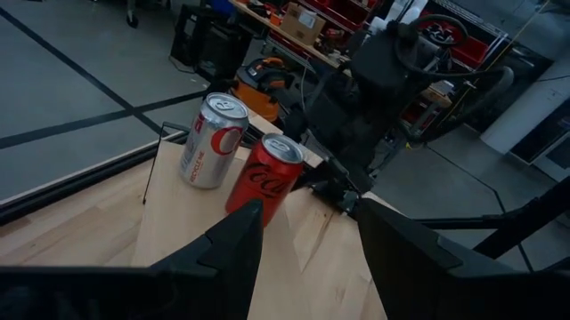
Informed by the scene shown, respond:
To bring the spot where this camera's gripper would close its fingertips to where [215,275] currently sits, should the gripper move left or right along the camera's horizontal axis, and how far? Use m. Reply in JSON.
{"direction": "left", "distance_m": 0.024}

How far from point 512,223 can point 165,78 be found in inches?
104.49

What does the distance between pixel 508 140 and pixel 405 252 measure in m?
6.04

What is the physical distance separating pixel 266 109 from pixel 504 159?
17.020ft

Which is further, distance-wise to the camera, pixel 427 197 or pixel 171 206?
pixel 427 197

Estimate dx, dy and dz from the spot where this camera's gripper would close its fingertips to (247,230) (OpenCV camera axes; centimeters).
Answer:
(-2.1, -0.1, -3.3)

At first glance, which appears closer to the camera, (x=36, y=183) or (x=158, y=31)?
(x=36, y=183)

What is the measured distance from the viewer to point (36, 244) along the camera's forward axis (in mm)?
390

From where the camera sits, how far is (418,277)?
0.221 feet

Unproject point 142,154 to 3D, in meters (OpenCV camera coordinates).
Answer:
(-0.295, -0.017, 0.589)

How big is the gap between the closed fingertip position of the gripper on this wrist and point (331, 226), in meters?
0.62

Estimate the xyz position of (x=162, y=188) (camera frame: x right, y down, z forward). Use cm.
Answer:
(-16.1, 3.3, 37.1)

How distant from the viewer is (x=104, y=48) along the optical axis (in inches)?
97.69

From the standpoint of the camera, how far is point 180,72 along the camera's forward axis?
2781 mm

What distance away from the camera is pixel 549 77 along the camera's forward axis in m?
4.37

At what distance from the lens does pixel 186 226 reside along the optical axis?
344mm

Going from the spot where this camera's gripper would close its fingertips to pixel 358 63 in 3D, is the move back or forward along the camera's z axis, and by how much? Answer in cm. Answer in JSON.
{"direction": "forward", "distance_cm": 19.7}

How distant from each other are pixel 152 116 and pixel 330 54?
169.3cm

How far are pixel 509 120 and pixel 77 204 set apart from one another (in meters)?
5.97

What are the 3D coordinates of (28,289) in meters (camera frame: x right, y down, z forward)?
(-0.031, 0.015, 0.035)

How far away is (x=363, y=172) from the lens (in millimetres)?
353

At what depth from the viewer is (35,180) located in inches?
52.35

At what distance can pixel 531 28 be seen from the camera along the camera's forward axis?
13.759 feet

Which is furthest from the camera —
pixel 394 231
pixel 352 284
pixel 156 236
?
pixel 352 284

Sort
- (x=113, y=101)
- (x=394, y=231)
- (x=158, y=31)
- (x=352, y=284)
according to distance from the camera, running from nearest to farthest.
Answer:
(x=394, y=231)
(x=352, y=284)
(x=113, y=101)
(x=158, y=31)

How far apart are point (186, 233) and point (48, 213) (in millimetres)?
256

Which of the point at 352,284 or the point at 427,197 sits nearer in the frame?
the point at 352,284
